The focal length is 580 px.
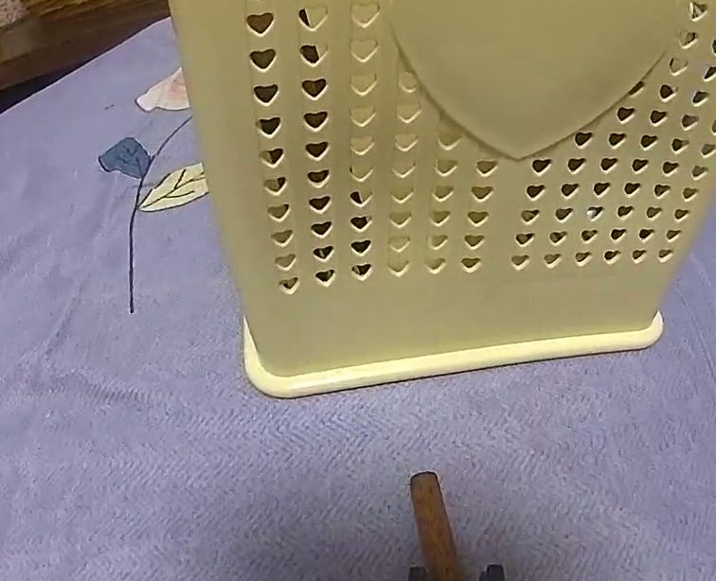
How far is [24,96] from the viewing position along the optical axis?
2.136 ft

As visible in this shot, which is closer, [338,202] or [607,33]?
[607,33]

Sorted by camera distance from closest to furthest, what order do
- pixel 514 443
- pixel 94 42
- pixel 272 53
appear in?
pixel 272 53 < pixel 514 443 < pixel 94 42

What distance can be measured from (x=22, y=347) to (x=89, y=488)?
72mm

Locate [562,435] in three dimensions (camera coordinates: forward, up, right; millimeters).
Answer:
(146, -38, 55)

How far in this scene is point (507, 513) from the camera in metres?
0.130

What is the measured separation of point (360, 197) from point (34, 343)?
0.438 feet

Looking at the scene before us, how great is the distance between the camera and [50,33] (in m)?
0.646

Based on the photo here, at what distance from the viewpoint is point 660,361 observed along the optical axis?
165mm

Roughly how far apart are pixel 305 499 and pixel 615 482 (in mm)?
81

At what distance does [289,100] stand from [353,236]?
3.8 cm

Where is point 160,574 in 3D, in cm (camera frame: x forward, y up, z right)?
(12.2, -6.4, -5.0)

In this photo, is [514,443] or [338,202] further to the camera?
[514,443]

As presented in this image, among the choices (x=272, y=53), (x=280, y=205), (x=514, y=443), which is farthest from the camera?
(x=514, y=443)

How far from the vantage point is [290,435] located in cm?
15.1

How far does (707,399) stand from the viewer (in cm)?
15.4

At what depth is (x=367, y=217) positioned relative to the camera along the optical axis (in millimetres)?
130

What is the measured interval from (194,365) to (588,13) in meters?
0.140

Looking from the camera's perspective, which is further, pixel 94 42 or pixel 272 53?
pixel 94 42

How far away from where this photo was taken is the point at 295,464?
0.472ft

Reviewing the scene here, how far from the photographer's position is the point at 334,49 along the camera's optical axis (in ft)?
0.325

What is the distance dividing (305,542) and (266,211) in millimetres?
76

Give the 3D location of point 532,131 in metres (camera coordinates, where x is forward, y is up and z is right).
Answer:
(0.114, 0.034, 0.034)
